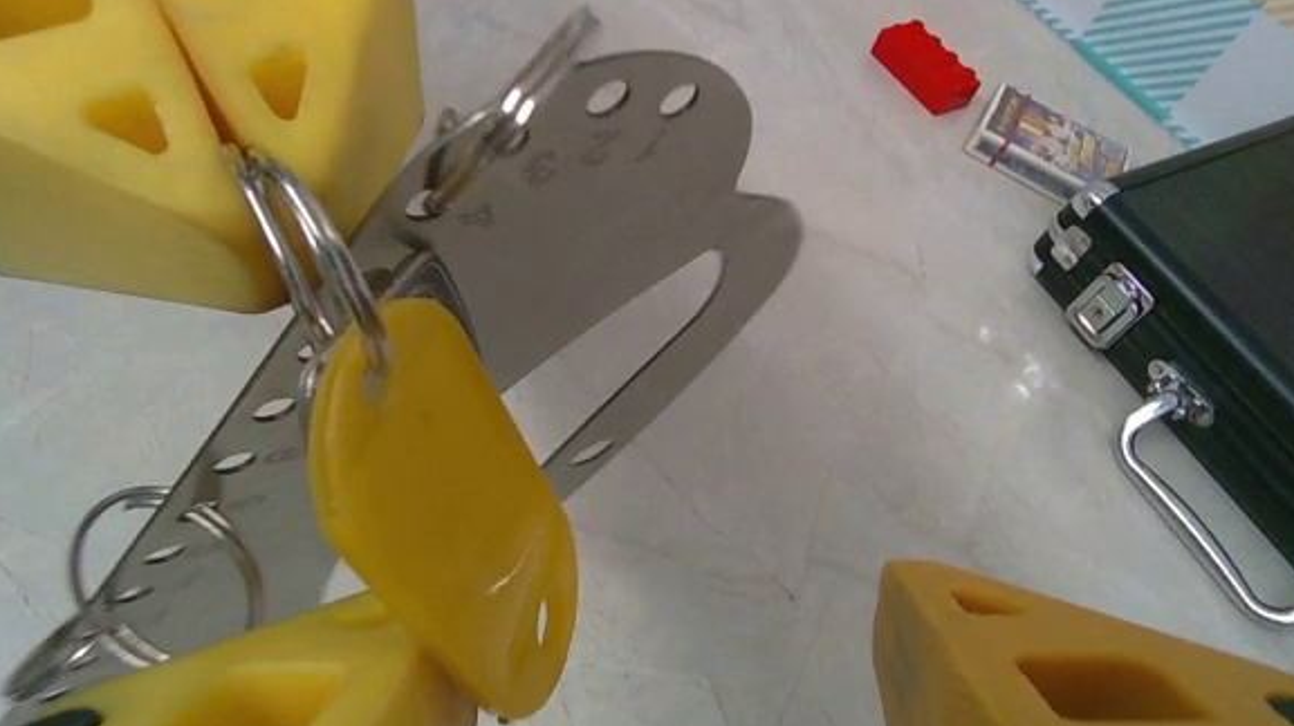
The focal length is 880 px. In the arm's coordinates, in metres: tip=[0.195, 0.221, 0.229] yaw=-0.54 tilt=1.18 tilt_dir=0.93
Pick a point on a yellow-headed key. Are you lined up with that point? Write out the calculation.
Yellow-headed key: pixel (440, 509)
Going straight down, the gripper lands: below the picture
Gap right in the picture ≈ -0.026 m
Gap up in the picture ≈ 0.001 m
Picture right, in the arm's axes = (cos(yaw), sin(yaw)) = (cos(-0.54), sin(-0.54)) = (0.858, -0.514)
Picture up, in the arm's axes = (-sin(yaw), cos(yaw)) = (0.514, 0.858)
Move = gap right * picture right + gap up * picture up = -0.026 * (0.858, -0.514) + 0.001 * (0.514, 0.858) = (-0.022, 0.014) m
New position = tip + move = (0.195, 0.221) + (-0.022, 0.014) = (0.173, 0.235) m
Length of the move = sqrt((-0.022)^2 + 0.014^2) = 0.026 m
Lined up (within 0.02 m)? 0.026 >= 0.02, so no
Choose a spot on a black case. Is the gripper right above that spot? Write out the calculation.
Black case: pixel (1259, 258)
Going straight down, the gripper lands: below the picture
Gap right in the picture ≈ 0.320 m
Gap up in the picture ≈ 0.243 m
Picture right, in the arm's axes = (cos(yaw), sin(yaw)) = (cos(-0.54), sin(-0.54)) = (0.858, -0.514)
Picture up, in the arm's axes = (-sin(yaw), cos(yaw)) = (0.514, 0.858)
Move = gap right * picture right + gap up * picture up = 0.320 * (0.858, -0.514) + 0.243 * (0.514, 0.858) = (0.399, 0.044) m
New position = tip + move = (0.195, 0.221) + (0.399, 0.044) = (0.594, 0.265) m
Length of the move = sqrt(0.399^2 + 0.044^2) = 0.401 m
Lined up (within 0.02 m)? 0.401 >= 0.02, so no
